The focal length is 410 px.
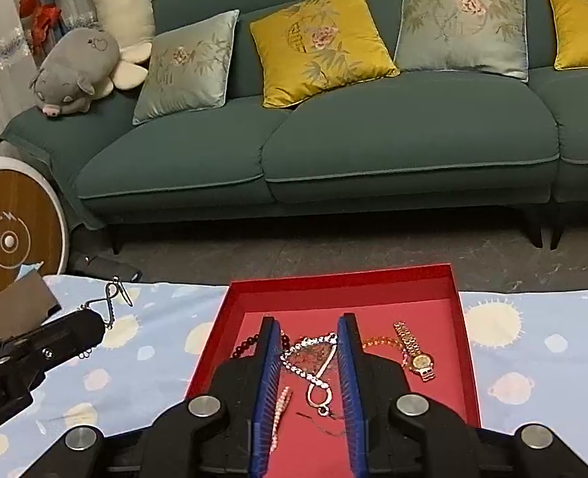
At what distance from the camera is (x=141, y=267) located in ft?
4.556

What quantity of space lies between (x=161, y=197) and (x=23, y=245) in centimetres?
50.9

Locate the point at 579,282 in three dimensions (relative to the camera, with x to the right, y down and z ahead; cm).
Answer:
(69.8, 11.5, 82.7)

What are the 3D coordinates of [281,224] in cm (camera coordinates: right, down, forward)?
(-4.1, -4.9, 137.9)

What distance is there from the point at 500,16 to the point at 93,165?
53.87 inches

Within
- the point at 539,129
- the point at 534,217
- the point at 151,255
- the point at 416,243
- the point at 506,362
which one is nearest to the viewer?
the point at 506,362

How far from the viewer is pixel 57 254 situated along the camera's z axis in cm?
124.6

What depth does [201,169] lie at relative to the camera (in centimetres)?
105.8

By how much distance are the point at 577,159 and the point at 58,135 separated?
1.534 meters

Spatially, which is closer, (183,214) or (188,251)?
(183,214)

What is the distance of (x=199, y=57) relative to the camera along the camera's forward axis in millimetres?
1313

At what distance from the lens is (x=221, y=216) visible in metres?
1.169

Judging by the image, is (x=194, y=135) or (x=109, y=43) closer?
(x=194, y=135)

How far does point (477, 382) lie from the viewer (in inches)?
12.80

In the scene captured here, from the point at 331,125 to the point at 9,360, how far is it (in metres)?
0.947

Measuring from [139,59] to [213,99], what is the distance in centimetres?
50.0

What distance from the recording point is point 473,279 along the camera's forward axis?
95.6 cm

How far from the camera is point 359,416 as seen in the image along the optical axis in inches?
3.04

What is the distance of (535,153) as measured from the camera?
76.5 centimetres

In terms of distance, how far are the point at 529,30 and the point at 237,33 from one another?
3.409 feet

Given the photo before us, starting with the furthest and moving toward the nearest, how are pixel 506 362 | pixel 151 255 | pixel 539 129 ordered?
pixel 151 255 > pixel 539 129 > pixel 506 362

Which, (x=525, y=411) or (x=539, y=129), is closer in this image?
(x=525, y=411)

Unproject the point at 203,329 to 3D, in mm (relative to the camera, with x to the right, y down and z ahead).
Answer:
(-108, 108, 474)
